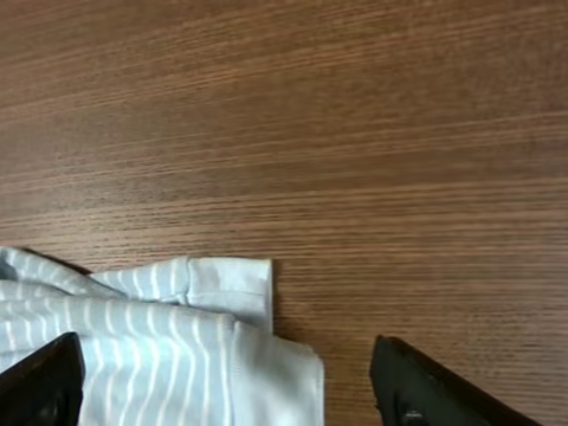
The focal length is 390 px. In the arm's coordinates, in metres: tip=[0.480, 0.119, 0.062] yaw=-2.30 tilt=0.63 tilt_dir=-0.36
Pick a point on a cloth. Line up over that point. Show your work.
Cloth: pixel (191, 366)
Where the gripper would land: (278, 319)
Gap right in the picture: about -0.038 m
Gap up in the picture: about -0.021 m
Picture right, in the arm's axes = (cos(yaw), sin(yaw)) = (cos(-2.30), sin(-2.30)) = (-0.666, -0.746)
Picture up, in the arm's axes = (-sin(yaw), cos(yaw)) = (0.746, -0.666)
Move = gap right * picture right + gap up * picture up = -0.038 * (-0.666, -0.746) + (-0.021) * (0.746, -0.666) = (0.010, 0.042) m
Target = tip + move = (0.480, 0.119) + (0.010, 0.042) = (0.490, 0.161) m
Length of the move = sqrt(0.010^2 + 0.042^2) = 0.043 m
Lined up to begin with (within 0.02 m)? 0.043 >= 0.02, so no
